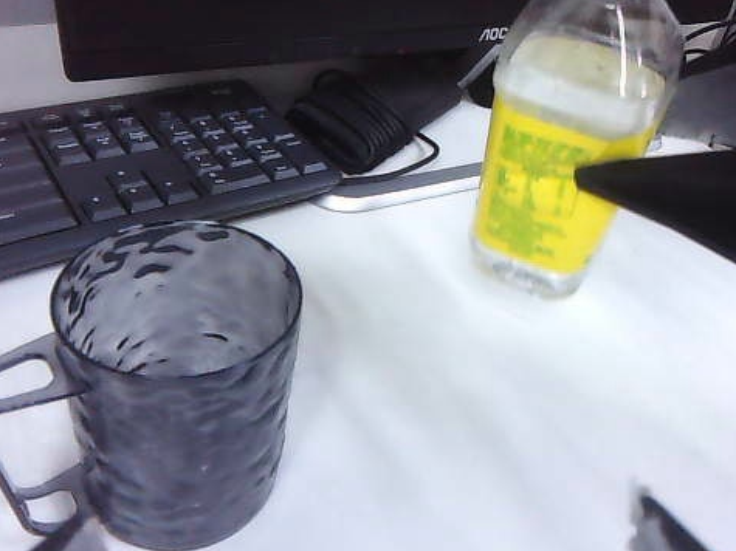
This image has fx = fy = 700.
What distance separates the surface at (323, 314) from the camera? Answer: The surface at (323, 314) lies at roughly 0.369 metres from the camera.
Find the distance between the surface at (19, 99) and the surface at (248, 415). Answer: The surface at (19, 99) and the surface at (248, 415) sit about 0.313 metres from each other.
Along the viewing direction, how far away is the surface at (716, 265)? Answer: The camera's distance to the surface at (716, 265) comes out to 0.452 metres.
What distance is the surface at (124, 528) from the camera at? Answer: The depth of the surface at (124, 528) is 0.263 metres.
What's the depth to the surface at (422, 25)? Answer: Along the camera's viewing axis, the surface at (422, 25) is 0.439 metres out.
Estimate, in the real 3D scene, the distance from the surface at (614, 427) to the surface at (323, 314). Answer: Going straight from the surface at (614, 427) to the surface at (323, 314) covers 0.155 metres.
